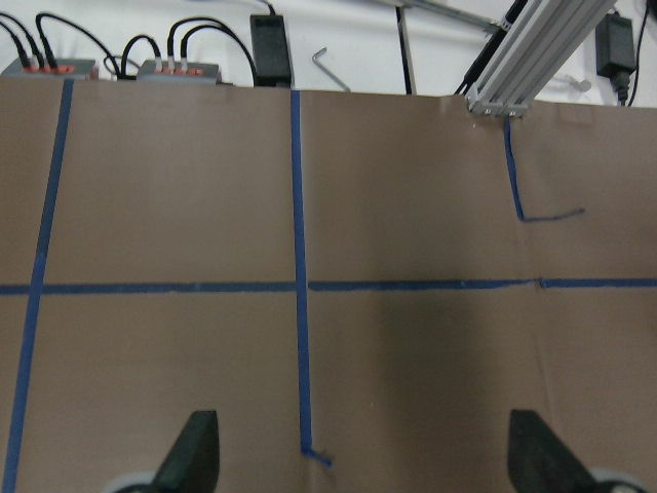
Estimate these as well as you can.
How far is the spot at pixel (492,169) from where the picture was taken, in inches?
21.2
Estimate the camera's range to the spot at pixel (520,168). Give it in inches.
21.5
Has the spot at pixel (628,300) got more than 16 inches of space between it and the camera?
yes
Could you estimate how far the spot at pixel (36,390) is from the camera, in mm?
401
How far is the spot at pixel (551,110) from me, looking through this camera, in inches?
22.8
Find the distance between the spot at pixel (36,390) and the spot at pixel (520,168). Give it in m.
0.532
